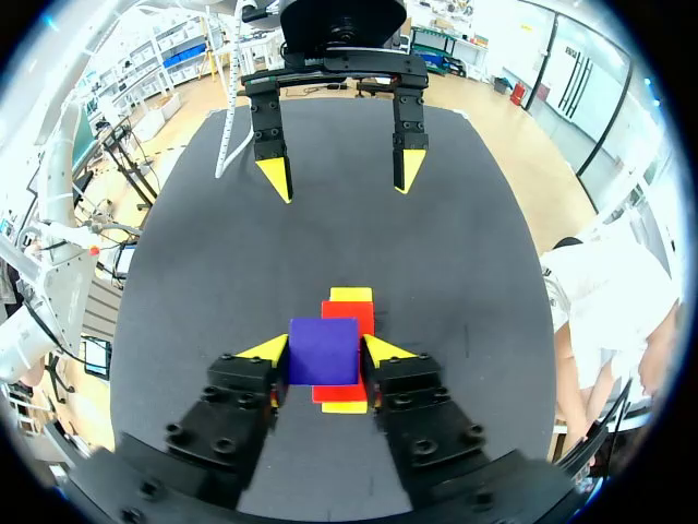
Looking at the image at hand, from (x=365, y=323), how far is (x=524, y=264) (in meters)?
0.305

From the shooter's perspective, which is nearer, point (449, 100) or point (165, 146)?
point (165, 146)

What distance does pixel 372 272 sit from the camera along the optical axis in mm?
267

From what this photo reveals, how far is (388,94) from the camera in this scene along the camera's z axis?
1.864 m

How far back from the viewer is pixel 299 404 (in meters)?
0.200

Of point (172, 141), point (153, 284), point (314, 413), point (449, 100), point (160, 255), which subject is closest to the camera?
point (314, 413)

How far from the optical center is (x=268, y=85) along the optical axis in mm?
126

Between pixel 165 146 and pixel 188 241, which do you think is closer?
pixel 188 241

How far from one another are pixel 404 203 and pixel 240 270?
0.780 feet

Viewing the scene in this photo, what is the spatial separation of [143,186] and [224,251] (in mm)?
1919

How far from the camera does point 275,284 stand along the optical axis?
0.261 metres

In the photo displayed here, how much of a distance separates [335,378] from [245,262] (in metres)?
0.224

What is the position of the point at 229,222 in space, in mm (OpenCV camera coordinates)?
(-149, -46, 302)

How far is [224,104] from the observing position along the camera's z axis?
6.633 ft

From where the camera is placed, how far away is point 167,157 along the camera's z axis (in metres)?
1.612

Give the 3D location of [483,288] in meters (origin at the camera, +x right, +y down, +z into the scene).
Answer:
(0.193, 0.044, 0.252)

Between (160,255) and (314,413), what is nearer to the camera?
(314,413)

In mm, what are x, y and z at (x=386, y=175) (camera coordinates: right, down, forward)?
(81, -123, 338)

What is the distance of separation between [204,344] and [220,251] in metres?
0.123

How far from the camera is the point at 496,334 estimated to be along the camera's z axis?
0.223 meters

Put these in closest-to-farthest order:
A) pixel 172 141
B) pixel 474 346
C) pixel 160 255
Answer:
pixel 474 346
pixel 160 255
pixel 172 141

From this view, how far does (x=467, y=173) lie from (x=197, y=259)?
17.99 inches

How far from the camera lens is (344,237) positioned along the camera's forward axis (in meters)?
0.289
